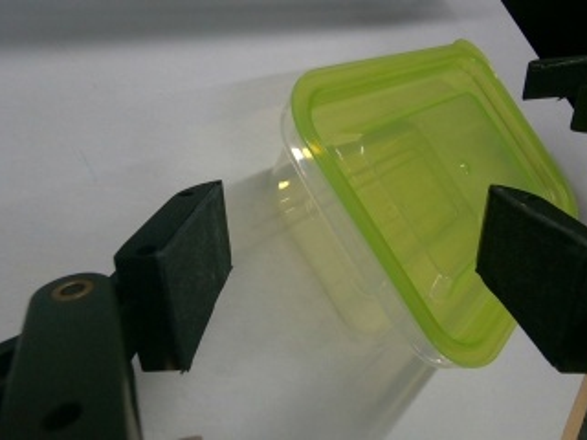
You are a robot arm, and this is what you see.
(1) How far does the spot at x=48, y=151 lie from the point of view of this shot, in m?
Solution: 0.133 metres.
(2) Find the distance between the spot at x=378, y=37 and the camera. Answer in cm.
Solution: 26.1 centimetres.
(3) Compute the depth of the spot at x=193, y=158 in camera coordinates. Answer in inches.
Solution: 6.2 inches.
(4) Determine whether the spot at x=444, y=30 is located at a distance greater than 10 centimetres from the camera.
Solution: Yes.
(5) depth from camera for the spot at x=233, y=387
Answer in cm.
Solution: 13.1 centimetres.
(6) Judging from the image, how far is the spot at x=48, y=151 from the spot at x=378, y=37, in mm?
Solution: 211 millimetres.
